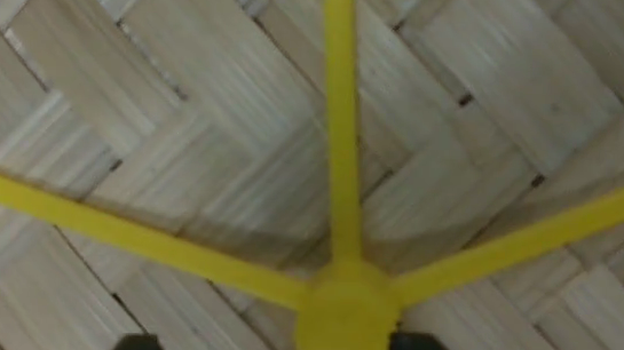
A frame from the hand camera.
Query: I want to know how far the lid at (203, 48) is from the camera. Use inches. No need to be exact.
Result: 6 in.
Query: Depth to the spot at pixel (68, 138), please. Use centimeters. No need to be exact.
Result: Roughly 16 cm from the viewpoint.
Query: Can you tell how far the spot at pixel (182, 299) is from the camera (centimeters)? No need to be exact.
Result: I'd estimate 15 cm.
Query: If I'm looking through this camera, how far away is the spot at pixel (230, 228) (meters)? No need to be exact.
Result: Maybe 0.15 m.
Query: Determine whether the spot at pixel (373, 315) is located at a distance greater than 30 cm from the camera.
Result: no
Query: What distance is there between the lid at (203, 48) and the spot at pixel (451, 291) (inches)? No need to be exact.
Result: It's about 2 in.
